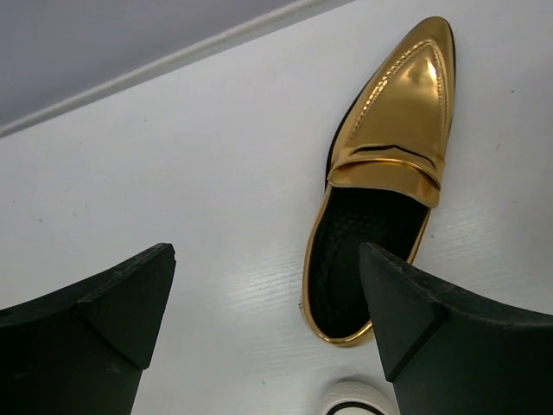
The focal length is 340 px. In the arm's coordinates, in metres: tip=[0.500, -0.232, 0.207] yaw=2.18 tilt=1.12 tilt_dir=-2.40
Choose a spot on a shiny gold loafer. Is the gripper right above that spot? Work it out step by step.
Shiny gold loafer: pixel (386, 156)
Where the gripper would land: (311, 264)
Gap right in the picture: about 0.060 m
Gap up in the picture: about 0.077 m
Picture right, in the arm's axes = (cos(yaw), sin(yaw)) = (cos(2.18), sin(2.18)) = (-0.572, 0.820)
Picture up, in the arm's axes = (-sin(yaw), cos(yaw)) = (-0.820, -0.572)
Move = gap right * picture right + gap up * picture up = 0.060 * (-0.572, 0.820) + 0.077 * (-0.820, -0.572) = (-0.097, 0.005) m
Goal = tip + move = (0.500, -0.232) + (-0.097, 0.005) = (0.403, -0.227) m
Distance to move = sqrt((-0.097)^2 + 0.005^2) = 0.097 m
Lined up (within 0.02 m)? 0.097 >= 0.02, so no
